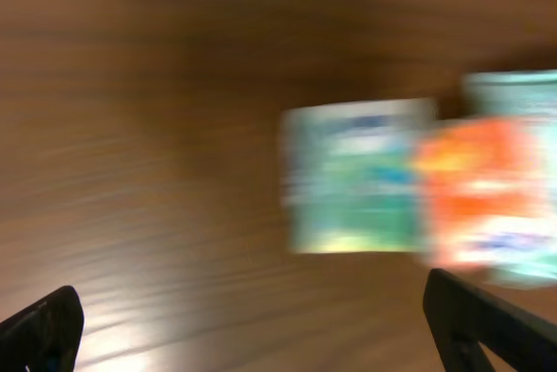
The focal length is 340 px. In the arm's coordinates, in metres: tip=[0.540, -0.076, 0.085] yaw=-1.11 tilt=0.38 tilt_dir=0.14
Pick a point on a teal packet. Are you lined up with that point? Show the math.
Teal packet: pixel (533, 94)
Spot straight below the gripper: (223, 237)
Error right in the image ≈ 0.176 m
Error up in the image ≈ 0.079 m
Image right, in the arm's axes = (cos(yaw), sin(yaw)) = (cos(-1.11), sin(-1.11)) = (0.445, -0.896)
Image up, in the arm's axes = (-sin(yaw), cos(yaw)) = (0.896, 0.445)
Move = error right × image right + error up × image up = 0.176 × (0.445, -0.896) + 0.079 × (0.896, 0.445) = (0.149, -0.123) m
Target = tip + move = (0.540, -0.076) + (0.149, -0.123) = (0.689, -0.199) m
Distance to move = √(0.149² + (-0.123)²) = 0.193 m
Lined up (within 0.02 m)? 0.193 ≥ 0.02, so no
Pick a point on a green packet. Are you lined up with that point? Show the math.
Green packet: pixel (351, 140)
Spot straight below the gripper: (223, 237)
Error right in the image ≈ 0.069 m
Error up in the image ≈ 0.053 m
Image right, in the arm's axes = (cos(yaw), sin(yaw)) = (cos(-1.11), sin(-1.11)) = (0.445, -0.896)
Image up, in the arm's axes = (-sin(yaw), cos(yaw)) = (0.896, 0.445)
Move = error right × image right + error up × image up = 0.069 × (0.445, -0.896) + 0.053 × (0.896, 0.445) = (0.078, -0.038) m
Target = tip + move = (0.540, -0.076) + (0.078, -0.038) = (0.618, -0.114) m
Distance to move = √(0.078² + (-0.038)²) = 0.087 m
Lined up (within 0.02 m)? 0.087 ≥ 0.02, so no
